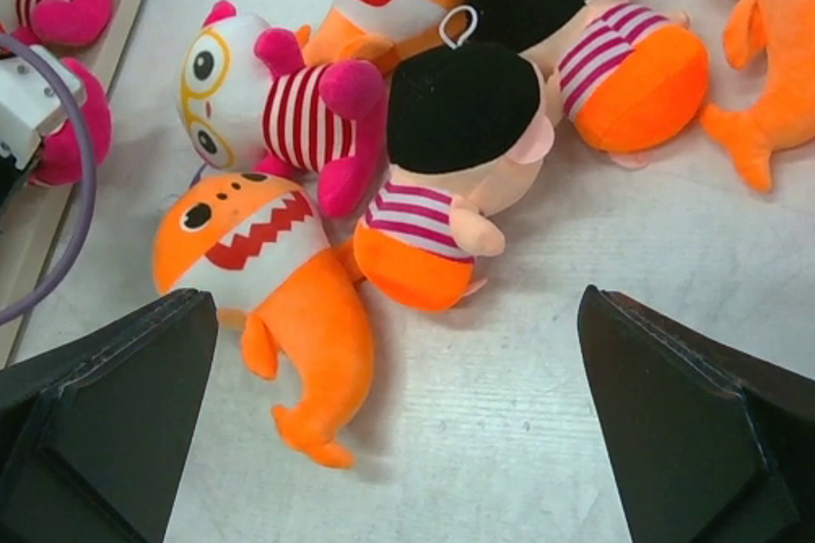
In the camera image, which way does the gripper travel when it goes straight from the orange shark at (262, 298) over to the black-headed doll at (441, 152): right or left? right
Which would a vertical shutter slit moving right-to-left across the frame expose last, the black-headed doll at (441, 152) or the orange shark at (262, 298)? the orange shark
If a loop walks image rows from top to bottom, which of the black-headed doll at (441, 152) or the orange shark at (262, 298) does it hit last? the orange shark
